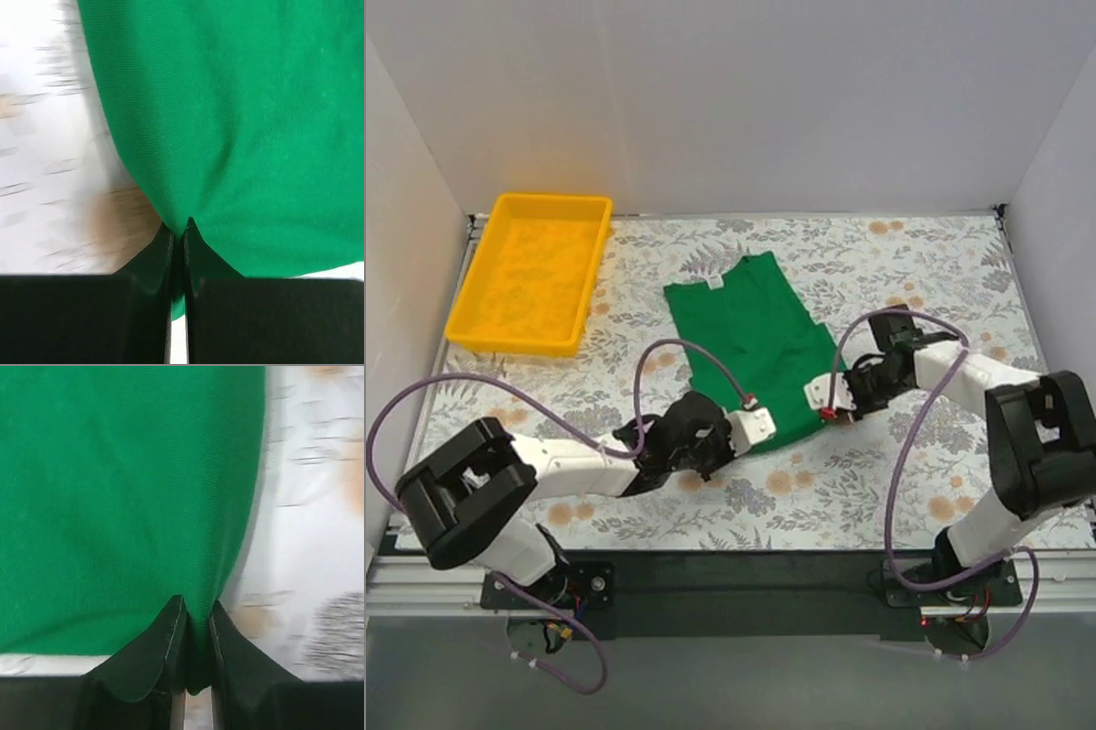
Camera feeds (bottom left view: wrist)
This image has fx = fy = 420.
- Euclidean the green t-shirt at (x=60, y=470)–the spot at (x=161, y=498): 4.5 centimetres.
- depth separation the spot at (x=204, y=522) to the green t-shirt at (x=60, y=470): 2.3 centimetres.
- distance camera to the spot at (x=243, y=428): 15.1 centimetres.
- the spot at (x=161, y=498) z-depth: 15.5 centimetres.
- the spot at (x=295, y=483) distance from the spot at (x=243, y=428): 2.8 centimetres.
